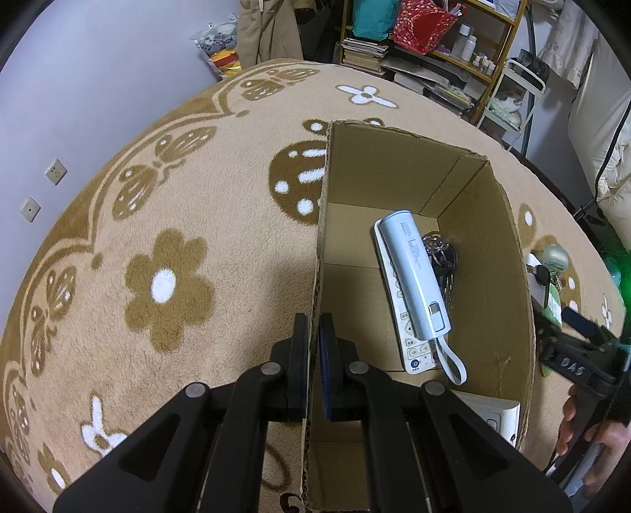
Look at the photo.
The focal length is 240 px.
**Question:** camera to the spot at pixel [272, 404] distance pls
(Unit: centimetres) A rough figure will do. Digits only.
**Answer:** 7

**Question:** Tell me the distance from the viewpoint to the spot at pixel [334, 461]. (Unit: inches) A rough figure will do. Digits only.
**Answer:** 6

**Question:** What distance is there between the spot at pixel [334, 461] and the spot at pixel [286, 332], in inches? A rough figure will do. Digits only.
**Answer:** 5

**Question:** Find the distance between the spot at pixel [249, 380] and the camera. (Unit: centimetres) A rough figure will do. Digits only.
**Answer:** 7

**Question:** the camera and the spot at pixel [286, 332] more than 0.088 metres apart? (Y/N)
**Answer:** Y

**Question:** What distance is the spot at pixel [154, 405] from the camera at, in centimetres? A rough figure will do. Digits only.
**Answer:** 16

